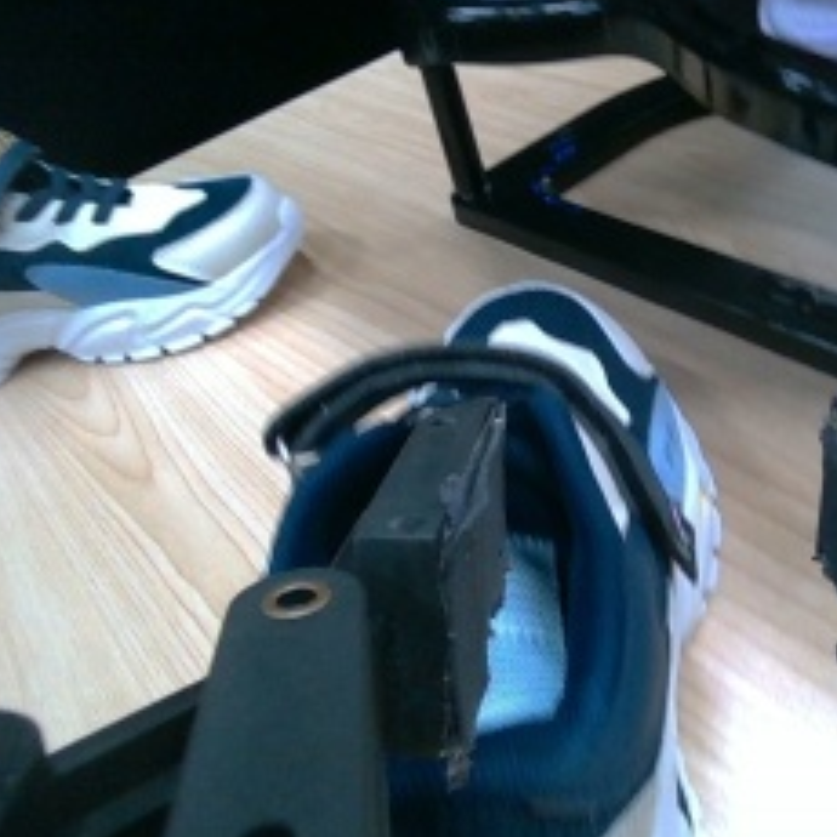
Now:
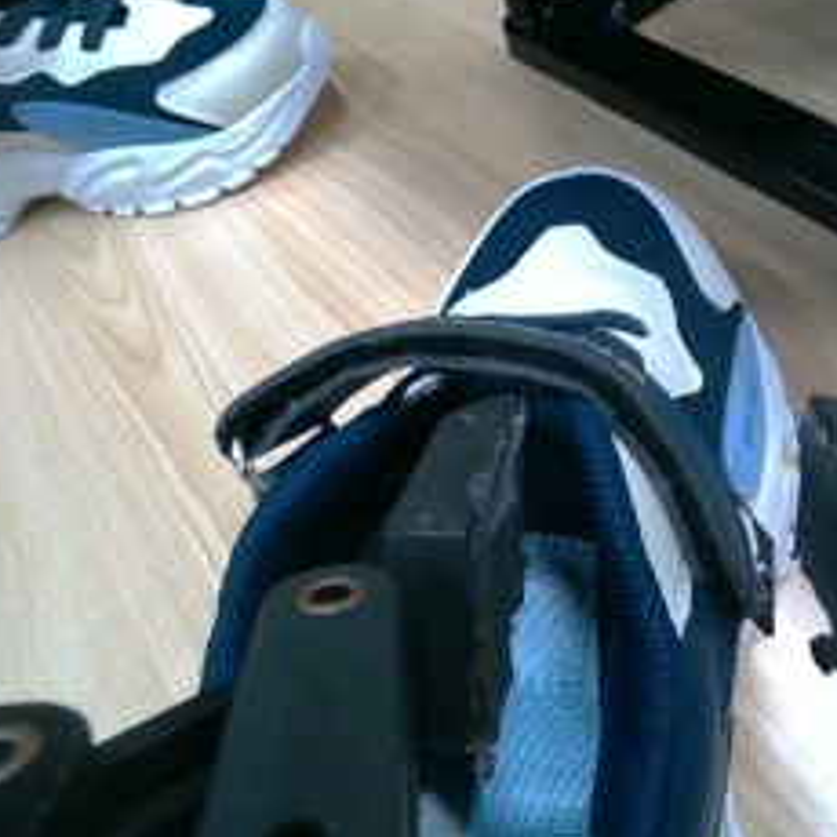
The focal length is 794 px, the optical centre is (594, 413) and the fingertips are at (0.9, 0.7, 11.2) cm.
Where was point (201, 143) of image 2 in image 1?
[190, 296]
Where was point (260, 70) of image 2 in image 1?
[244, 236]
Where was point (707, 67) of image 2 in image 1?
[623, 221]
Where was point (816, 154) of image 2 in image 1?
[714, 277]
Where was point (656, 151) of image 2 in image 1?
[585, 285]
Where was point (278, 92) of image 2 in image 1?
[258, 253]
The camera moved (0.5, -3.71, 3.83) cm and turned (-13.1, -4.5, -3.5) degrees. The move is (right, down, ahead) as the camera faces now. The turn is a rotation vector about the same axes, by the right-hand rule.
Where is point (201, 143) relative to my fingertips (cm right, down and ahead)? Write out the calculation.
Match in image 1: (190, 296)
Lens distortion: small
Corrected for the turn = (190, 296) rotated by (13.1, 4.5, 3.5) degrees = (256, 85)
Parallax in y = 85 - 143 = -58 px
Pixels from centre = 85 - 413 = -328 px
Depth = (focal length × move down - pixels from centre × move ahead) / parallax = (794 × (-3.71) - (-328) × 3.83) / (-58) = (-2945.74 - (-1256.24)) / (-58) = -1689.5 / (-58) = 29.1 cm
Right of the camera = (x - centre x) × depth / focal length = (201 - 594) × 29.1 / 794 = -14.4 cm
Down from the camera = (y - centre y) × depth / focal length = (143 - 413) × 29.1 / 794 = -9.9 cm
From the fingertips = (right, down, depth) - fingertips = (-14.4, -9.9, 29.1) - (0.9, 0.7, 11.2) = (-15.3, -10.6, 17.9) cm
Between the fingers? no
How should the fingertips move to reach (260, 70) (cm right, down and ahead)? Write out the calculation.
Match in image 1: (244, 236)
Lens distortion: small
Corrected for the turn = (244, 236) rotated by (13.1, 4.5, 3.5) degrees = (308, 20)
Parallax in y = 20 - 70 = -50 px
Pixels from centre = 20 - 413 = -393 px
Depth = (focal length × move down - pixels from centre × move ahead) / parallax = (794 × (-3.71) - (-393) × 3.83) / (-50) = (-2945.74 - (-1505.19)) / (-50) = -1440.55 / (-50) = 28.8 cm
Right of the camera = (x - centre x) × depth / focal length = (260 - 594) × 28.8 / 794 = -12.1 cm
Down from the camera = (y - centre y) × depth / focal length = (70 - 413) × 28.8 / 794 = -12.4 cm
From the fingertips = (right, down, depth) - fingertips = (-12.1, -12.4, 28.8) - (0.9, 0.7, 11.2) = (-13.0, -13.1, 17.6) cm
Between the fingers? no
